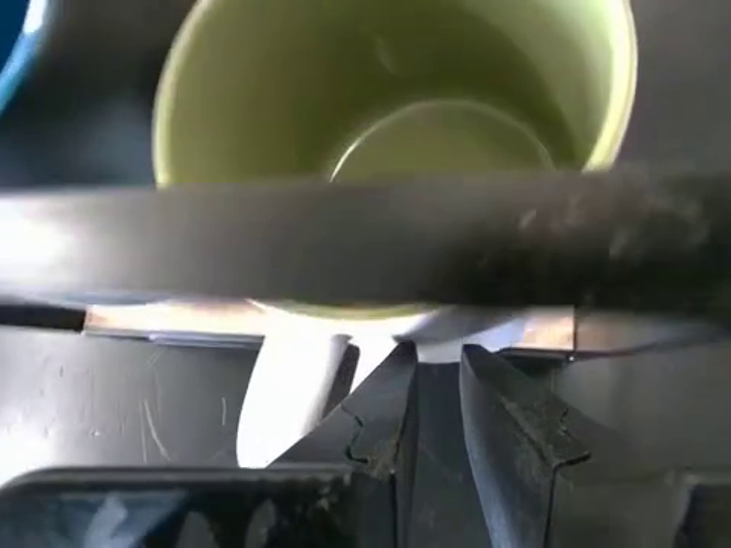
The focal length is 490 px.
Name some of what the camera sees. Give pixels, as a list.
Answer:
- blurred dark bar (513,229)

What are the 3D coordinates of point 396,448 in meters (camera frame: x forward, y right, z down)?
(0.063, 0.004, 0.022)

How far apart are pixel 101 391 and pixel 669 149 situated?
11.44 inches

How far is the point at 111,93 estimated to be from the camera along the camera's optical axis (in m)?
0.108

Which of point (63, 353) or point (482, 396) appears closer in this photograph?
point (482, 396)

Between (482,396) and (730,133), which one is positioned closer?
(482,396)

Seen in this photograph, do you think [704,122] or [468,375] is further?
[704,122]

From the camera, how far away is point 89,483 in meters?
0.036

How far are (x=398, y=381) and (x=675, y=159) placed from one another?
0.593 ft

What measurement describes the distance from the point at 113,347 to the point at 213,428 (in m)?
0.073

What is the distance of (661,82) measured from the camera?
0.206 m

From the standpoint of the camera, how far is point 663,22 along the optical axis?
0.211 meters

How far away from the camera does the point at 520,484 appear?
0.224ft

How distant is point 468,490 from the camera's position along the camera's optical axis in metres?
0.196

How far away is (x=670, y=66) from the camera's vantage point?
0.206 m

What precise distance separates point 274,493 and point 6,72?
9.7cm

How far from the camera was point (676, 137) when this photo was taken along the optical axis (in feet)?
0.654

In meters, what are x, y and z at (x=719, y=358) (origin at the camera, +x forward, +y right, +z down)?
(0.179, 0.135, 0.032)
